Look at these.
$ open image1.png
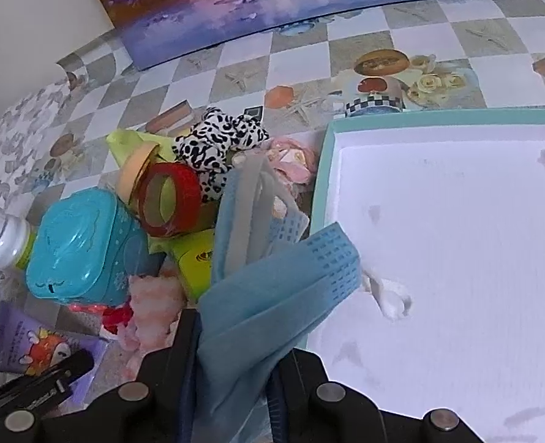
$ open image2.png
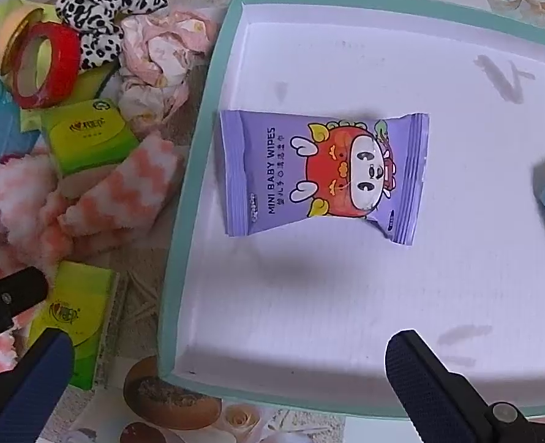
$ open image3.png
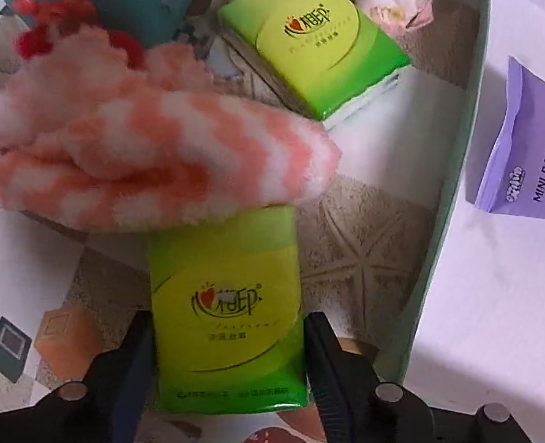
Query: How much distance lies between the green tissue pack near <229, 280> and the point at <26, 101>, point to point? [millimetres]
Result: 86 mm.
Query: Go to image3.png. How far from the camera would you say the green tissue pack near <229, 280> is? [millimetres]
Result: 108 mm.
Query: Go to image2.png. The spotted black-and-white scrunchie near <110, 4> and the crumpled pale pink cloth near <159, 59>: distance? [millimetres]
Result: 47 mm.
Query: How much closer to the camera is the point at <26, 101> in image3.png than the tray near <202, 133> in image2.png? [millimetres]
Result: 88 mm.
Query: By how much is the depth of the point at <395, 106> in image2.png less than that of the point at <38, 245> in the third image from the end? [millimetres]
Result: 37 mm.
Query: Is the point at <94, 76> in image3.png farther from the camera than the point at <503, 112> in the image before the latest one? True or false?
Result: False.
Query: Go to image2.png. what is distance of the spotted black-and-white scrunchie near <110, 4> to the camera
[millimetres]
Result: 178 mm.
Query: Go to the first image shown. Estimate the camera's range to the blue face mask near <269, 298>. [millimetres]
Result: 103 mm.
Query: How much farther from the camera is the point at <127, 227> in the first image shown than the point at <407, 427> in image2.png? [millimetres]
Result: 96 mm.
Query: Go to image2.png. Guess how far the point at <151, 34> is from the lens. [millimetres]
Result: 198 mm.
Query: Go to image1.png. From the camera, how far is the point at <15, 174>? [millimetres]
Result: 505 mm.
